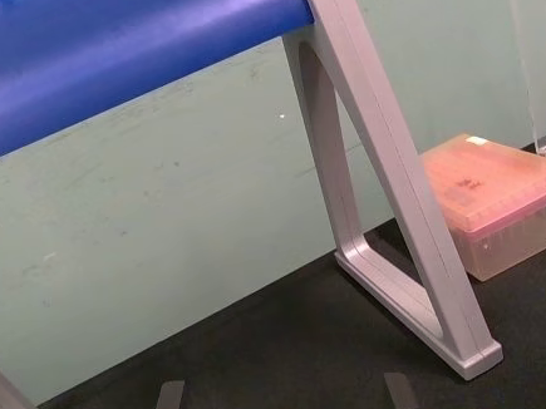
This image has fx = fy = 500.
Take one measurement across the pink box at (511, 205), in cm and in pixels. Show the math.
Actual size ≈ 8.6 cm
Opposite edges: (483, 138), (532, 255)
Size in the image = √((532 - 483)² + (255 - 138)²) = 127 px
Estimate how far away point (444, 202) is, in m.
0.311
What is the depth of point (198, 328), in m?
0.400
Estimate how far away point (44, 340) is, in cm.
68.6
